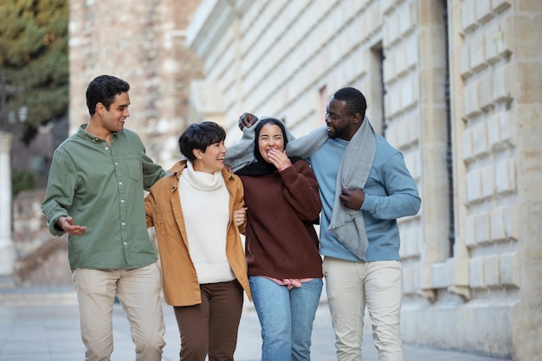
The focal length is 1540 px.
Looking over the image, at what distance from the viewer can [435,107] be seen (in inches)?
604

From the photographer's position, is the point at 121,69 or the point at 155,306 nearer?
the point at 155,306

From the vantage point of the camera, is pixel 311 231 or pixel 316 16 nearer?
pixel 311 231

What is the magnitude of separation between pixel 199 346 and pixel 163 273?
1.75ft

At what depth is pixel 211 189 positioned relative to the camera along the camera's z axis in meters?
8.66

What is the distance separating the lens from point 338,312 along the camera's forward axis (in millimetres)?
8505

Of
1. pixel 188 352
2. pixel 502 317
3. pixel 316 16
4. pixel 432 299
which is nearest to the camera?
pixel 188 352

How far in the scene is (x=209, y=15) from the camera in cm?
3033

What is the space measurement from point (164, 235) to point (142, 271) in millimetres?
242

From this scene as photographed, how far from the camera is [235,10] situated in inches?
1116

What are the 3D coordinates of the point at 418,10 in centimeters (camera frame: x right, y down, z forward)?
(149, -171, 1550)

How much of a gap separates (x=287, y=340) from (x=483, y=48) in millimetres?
5640

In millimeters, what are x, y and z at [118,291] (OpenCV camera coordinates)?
(-873, 633, 8771)

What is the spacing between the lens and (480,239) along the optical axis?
44.2 feet

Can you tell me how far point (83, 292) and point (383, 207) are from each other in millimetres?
1730

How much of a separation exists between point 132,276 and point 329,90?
11855 mm

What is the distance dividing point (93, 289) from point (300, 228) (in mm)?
1193

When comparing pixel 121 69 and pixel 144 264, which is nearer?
pixel 144 264

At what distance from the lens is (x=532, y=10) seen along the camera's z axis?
12359mm

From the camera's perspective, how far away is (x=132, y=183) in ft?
28.5

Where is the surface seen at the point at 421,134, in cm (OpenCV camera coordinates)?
(152, -46, 1551)

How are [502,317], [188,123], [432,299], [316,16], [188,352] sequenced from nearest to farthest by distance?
1. [188,352]
2. [502,317]
3. [432,299]
4. [316,16]
5. [188,123]

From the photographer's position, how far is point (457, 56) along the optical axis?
46.6 feet
